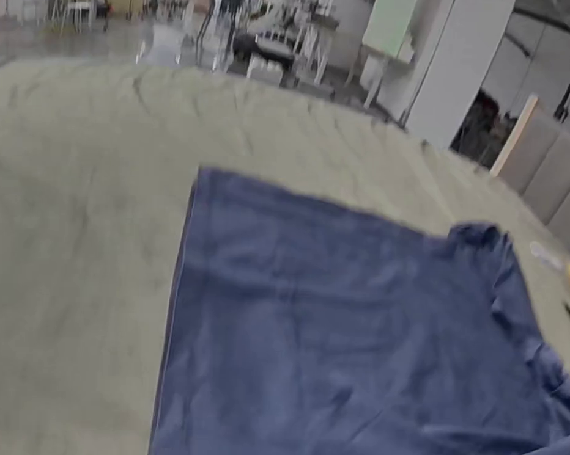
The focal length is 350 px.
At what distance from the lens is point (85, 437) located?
0.139m

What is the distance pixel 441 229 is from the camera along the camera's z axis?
56.1cm

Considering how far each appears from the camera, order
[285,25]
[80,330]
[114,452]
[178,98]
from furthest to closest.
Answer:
[285,25] > [178,98] > [80,330] > [114,452]

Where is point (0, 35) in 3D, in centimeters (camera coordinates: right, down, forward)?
(-385.5, -334.6, 367.2)

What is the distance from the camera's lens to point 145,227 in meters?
0.294

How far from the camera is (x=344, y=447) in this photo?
0.638 feet

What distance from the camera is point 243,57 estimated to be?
3.762 metres

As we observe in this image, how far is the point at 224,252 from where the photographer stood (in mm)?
301

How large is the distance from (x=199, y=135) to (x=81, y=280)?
33.0cm

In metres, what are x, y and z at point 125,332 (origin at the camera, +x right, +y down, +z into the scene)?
(-0.103, 0.067, 0.202)

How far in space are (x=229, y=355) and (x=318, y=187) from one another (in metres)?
0.313

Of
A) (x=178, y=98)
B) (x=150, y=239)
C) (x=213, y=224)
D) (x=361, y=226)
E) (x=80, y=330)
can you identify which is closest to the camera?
(x=80, y=330)

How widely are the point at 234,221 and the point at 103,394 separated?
0.704 ft

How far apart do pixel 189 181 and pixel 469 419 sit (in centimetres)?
36.9

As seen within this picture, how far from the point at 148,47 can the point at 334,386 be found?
466.6 centimetres

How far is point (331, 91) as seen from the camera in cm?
394.9

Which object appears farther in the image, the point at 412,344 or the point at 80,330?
the point at 412,344

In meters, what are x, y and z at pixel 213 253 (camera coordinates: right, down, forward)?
(-0.060, 0.022, 0.294)

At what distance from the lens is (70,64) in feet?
2.365

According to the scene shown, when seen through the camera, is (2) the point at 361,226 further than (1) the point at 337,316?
Yes

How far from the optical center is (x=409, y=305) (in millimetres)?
349

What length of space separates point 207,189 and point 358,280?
18.5 cm
